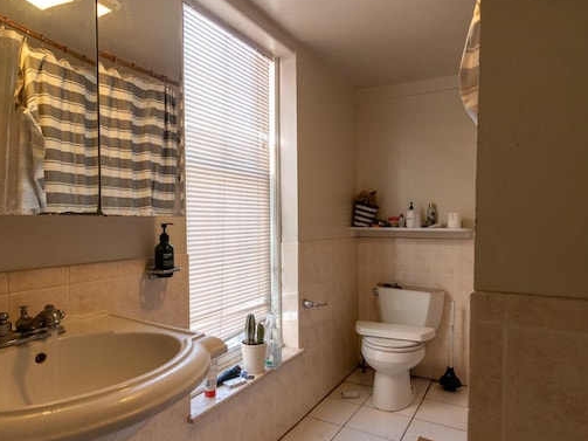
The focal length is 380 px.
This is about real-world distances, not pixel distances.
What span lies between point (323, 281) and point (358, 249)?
0.74 metres

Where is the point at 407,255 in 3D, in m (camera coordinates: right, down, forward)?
(0.92, 0.29, 3.13)

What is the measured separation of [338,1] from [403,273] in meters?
2.05

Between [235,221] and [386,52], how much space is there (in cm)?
155

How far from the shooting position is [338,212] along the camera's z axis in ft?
9.74

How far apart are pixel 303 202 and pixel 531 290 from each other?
6.16 feet

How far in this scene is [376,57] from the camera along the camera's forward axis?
2681 millimetres

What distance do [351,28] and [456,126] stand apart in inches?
50.1

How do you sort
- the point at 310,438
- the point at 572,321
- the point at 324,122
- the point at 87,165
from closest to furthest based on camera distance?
the point at 572,321, the point at 87,165, the point at 310,438, the point at 324,122

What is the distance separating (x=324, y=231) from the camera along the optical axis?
2726 millimetres

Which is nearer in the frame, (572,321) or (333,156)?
(572,321)

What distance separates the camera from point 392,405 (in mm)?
2511

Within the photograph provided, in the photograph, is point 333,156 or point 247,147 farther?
point 333,156

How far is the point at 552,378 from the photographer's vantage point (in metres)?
0.61

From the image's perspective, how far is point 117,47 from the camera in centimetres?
131

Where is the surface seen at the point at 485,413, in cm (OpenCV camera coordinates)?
(32, 33, 65)

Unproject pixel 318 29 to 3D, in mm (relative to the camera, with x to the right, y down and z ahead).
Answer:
(139, -1109, 2253)

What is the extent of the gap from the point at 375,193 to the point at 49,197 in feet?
8.57

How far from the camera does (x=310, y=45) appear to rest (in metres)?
2.46

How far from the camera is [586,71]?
0.60 metres

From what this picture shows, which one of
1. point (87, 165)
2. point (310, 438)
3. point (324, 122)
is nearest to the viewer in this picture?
point (87, 165)

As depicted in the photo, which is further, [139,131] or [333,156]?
[333,156]

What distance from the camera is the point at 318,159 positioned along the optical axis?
105 inches
